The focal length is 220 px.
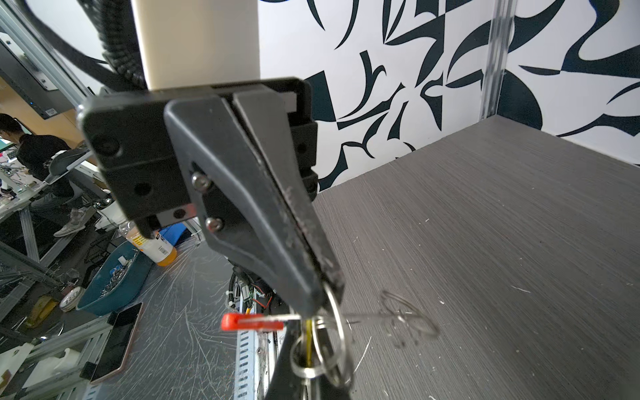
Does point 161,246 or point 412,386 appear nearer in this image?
point 412,386

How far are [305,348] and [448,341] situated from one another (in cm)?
37.8

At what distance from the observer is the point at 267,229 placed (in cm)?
6.2

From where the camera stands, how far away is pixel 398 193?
590 mm

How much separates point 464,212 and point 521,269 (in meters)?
0.139

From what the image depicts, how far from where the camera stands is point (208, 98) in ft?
0.273

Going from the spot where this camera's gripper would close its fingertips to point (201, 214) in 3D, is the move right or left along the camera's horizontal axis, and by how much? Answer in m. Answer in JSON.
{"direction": "left", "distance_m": 0.045}

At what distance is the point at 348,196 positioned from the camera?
650 millimetres

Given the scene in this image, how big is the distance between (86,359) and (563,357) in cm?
92.4

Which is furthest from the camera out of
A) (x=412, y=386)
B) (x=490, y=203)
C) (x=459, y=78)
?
(x=459, y=78)

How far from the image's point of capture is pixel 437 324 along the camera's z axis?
1.182ft

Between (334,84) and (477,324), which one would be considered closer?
(477,324)

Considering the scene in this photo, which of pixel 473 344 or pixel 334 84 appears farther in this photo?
pixel 334 84

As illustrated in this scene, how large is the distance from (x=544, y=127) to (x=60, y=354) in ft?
4.606

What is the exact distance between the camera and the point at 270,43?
536 millimetres

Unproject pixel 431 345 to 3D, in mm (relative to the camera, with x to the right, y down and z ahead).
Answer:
(195, 207, 344)

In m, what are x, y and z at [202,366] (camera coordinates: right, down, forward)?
(-0.201, 0.303, 0.443)

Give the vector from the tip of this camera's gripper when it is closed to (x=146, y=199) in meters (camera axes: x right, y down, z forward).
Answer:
(-0.069, -0.052, 0.005)

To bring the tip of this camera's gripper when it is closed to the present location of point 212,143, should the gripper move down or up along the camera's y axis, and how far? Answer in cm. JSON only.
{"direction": "up", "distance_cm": 6.8}

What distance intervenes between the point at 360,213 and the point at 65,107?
775mm

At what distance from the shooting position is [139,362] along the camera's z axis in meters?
0.498

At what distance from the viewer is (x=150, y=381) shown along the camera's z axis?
0.459 metres

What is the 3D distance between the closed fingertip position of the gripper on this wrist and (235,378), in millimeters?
417

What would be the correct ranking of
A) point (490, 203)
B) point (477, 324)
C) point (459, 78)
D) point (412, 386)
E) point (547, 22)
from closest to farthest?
point (412, 386), point (477, 324), point (490, 203), point (547, 22), point (459, 78)

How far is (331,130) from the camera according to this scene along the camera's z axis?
0.685 meters

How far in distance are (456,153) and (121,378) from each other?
961 mm

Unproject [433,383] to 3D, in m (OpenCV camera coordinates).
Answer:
(0.181, 0.238, 0.314)
